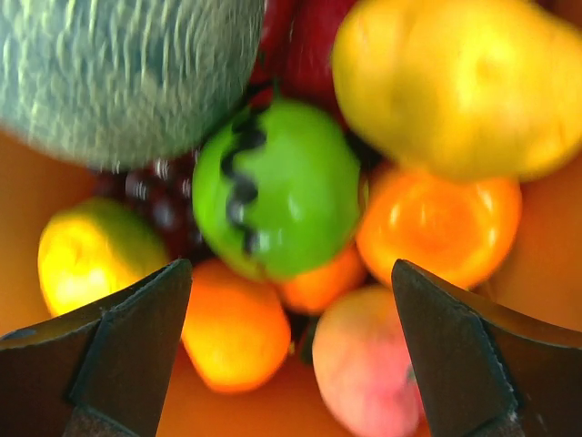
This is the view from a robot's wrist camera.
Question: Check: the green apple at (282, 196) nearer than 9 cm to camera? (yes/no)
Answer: No.

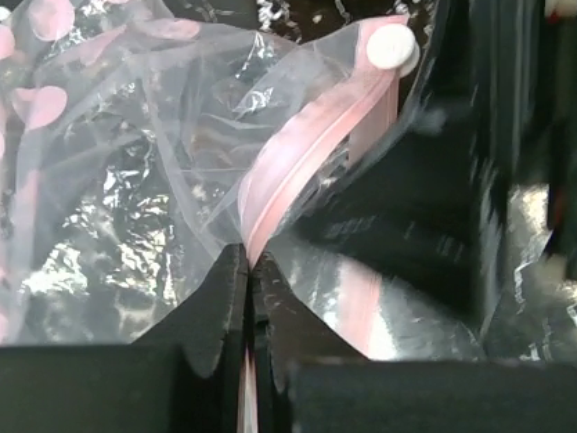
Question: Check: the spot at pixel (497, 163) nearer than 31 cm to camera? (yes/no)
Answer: Yes.

